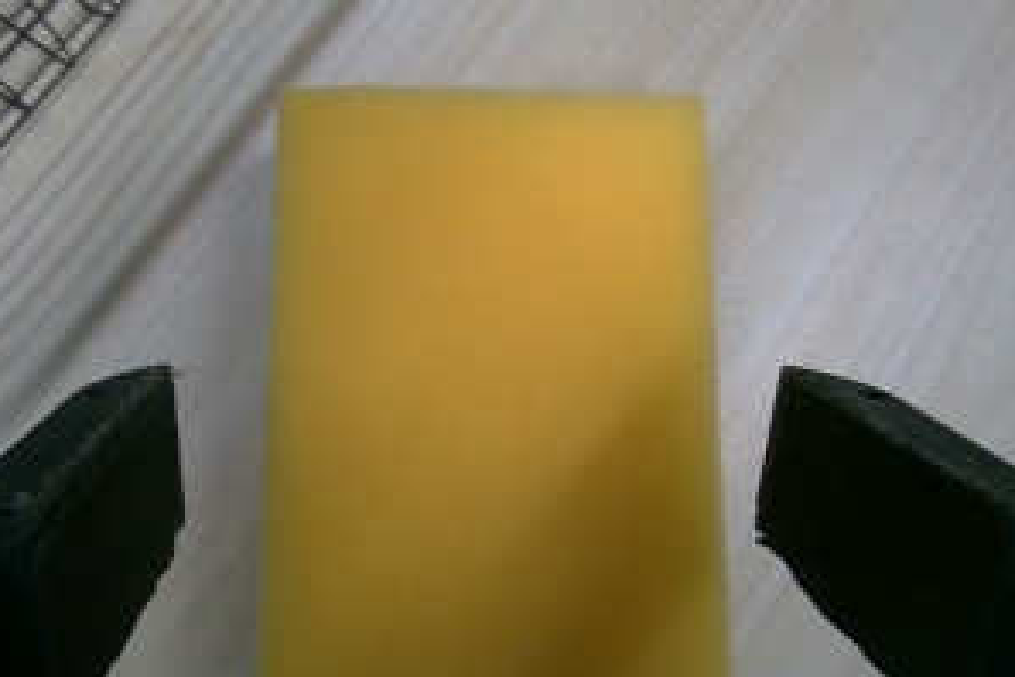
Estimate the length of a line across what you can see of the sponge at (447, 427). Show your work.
True size ≈ 6.5 cm
Endpoints: (268, 427), (715, 427)
Size in pixels = 715 − 268 = 447 px
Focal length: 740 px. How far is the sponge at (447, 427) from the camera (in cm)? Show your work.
Distance from the camera = focal length × true size ÷ size in pixels = 740 × 6.5 ÷ 447 = 10.8 cm
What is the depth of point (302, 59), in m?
0.15
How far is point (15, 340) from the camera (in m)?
0.14
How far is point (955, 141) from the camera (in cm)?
15.0
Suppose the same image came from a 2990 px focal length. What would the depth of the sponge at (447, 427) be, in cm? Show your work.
Distance from the camera = focal length × true size ÷ size in pixels = 2990 × 6.5 ÷ 447 = 43.5 cm
